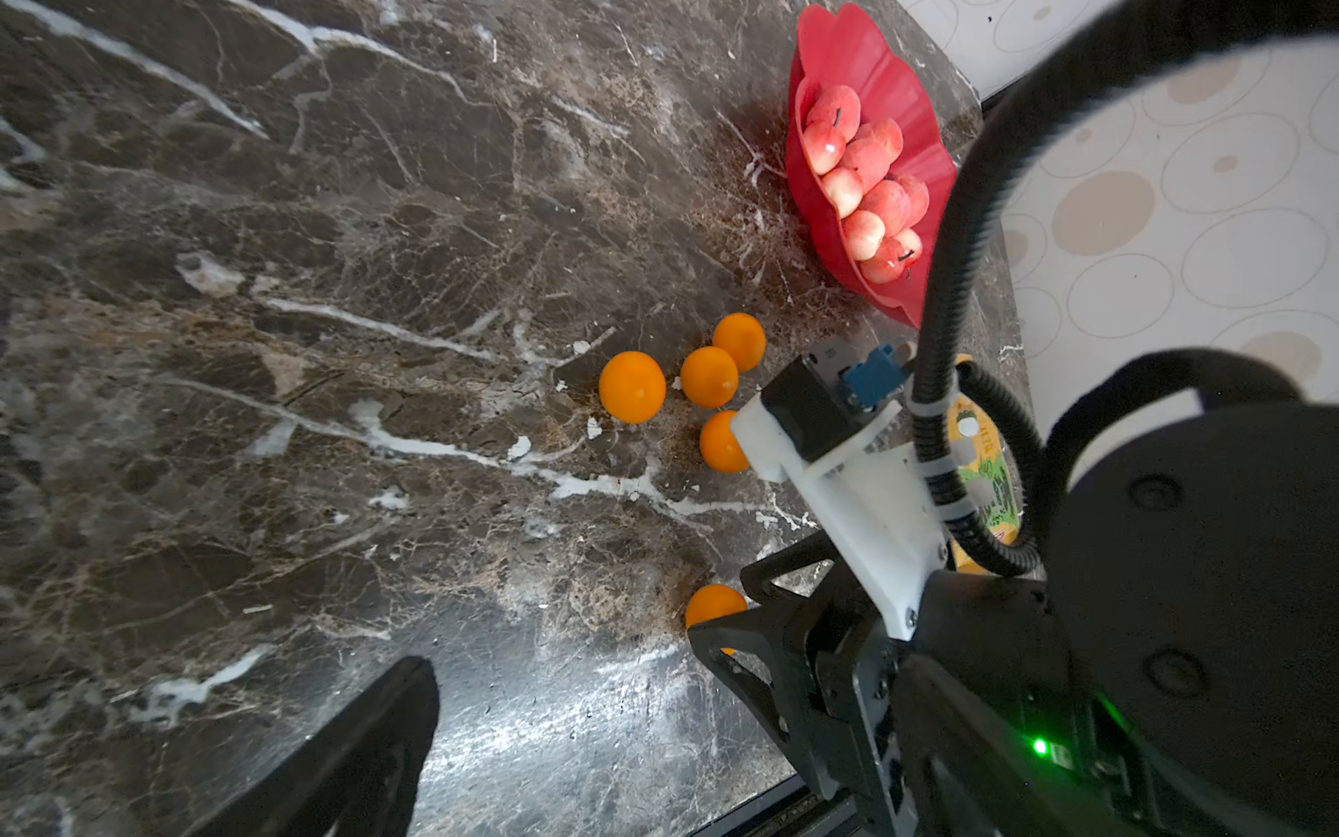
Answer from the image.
Operator: How wide is the small orange fruit at column 630, row 379, for grasping purposes? No need to be exact. Reply in plain English.
Robot: Roughly 0.03m.
Operator: What is the direct line distance between the marble at column 351, row 219 and the small orange fruit at column 630, row 379? No need to be exact. Reply in plain English.
Robot: Roughly 0.13m.
Operator: Which is closer: the small orange fruit at column 630, row 379, the red scalloped fruit bowl? Reply in plain English.
Robot: The small orange fruit is nearer the lens.
